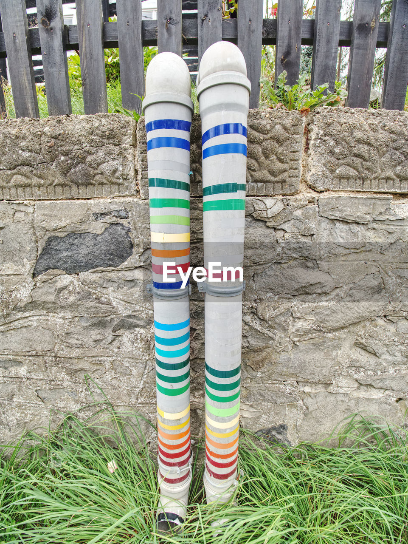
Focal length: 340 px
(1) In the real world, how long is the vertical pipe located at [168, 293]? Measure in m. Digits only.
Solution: 1.213
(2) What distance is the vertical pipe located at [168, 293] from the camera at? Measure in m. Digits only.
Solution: 0.877
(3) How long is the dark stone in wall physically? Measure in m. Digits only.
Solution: 0.285
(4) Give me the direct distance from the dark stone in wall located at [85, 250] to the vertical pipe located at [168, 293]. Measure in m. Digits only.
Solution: 0.320
